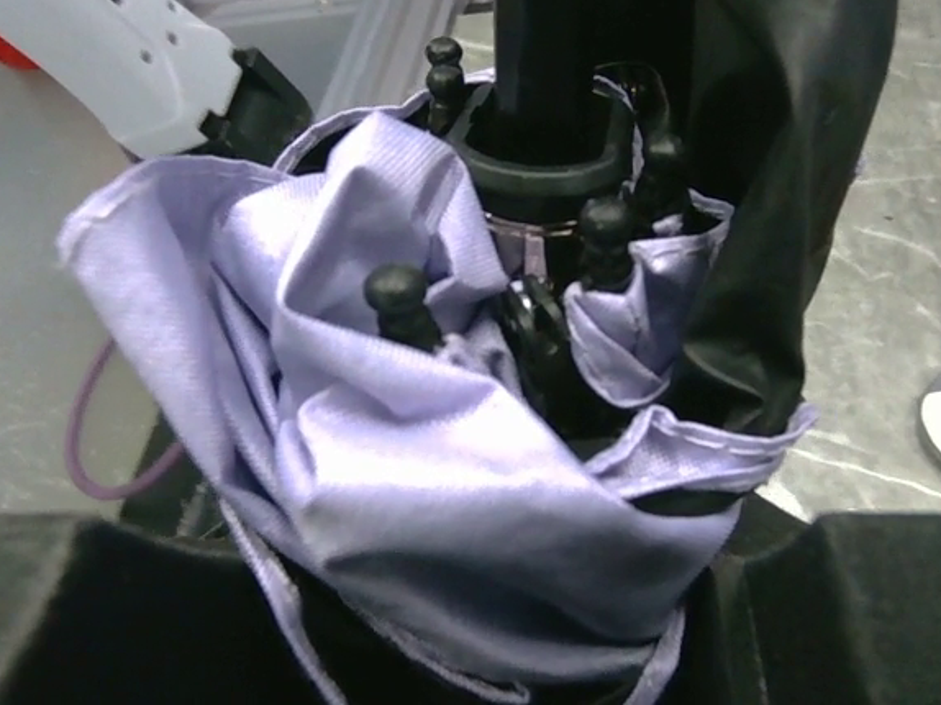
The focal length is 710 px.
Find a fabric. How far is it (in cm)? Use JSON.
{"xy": [377, 454], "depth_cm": 5.9}
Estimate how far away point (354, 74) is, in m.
0.587
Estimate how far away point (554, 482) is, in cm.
5.9
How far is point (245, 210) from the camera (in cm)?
6.7
